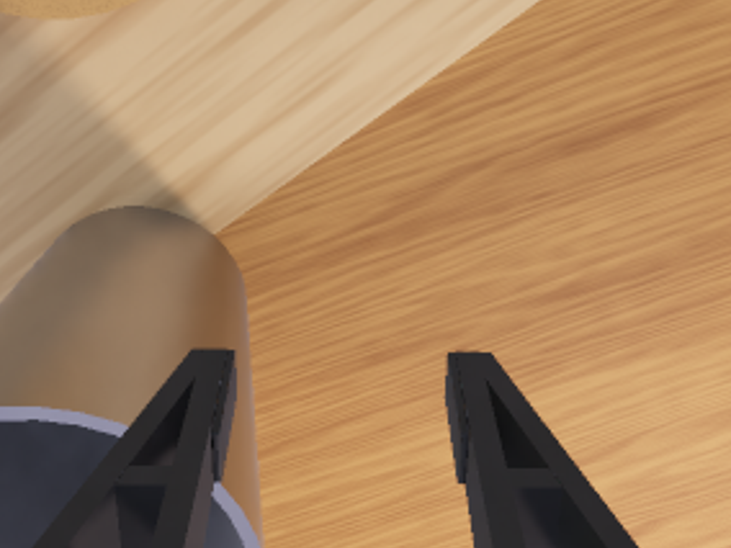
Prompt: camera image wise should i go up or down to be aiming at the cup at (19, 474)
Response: Down

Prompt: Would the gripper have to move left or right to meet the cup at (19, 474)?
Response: Left

